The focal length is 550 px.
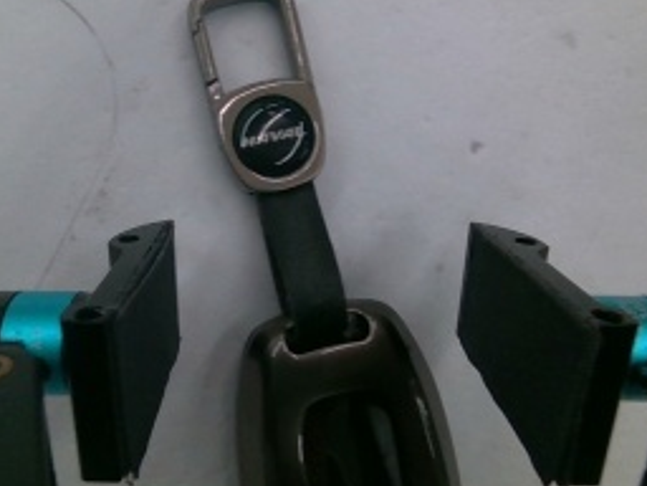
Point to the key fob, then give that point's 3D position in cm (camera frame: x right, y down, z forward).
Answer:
(327, 350), at (0.0, 1.9, 9.9)

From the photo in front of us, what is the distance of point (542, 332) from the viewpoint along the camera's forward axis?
77 millimetres

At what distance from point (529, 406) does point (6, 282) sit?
94 mm

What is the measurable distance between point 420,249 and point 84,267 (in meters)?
0.07

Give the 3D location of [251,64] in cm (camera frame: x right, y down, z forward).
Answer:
(-1.5, -3.6, 11.0)

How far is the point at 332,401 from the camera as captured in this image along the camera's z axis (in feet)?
0.32

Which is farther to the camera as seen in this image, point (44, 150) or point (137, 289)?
point (44, 150)

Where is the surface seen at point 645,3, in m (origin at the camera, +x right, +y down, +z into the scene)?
(0.071, -0.053, 0.129)

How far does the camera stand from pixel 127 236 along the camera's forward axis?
94 millimetres

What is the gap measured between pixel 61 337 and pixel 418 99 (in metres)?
0.09

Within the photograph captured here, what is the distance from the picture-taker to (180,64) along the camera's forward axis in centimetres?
10.7

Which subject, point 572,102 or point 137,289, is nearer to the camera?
point 137,289

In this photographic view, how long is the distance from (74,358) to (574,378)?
61 millimetres

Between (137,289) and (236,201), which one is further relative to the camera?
(236,201)

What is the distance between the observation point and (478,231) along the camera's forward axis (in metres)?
0.09

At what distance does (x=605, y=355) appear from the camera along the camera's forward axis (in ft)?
0.22

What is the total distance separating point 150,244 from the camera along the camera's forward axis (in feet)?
0.27

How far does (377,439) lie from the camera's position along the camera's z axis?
9.8 centimetres
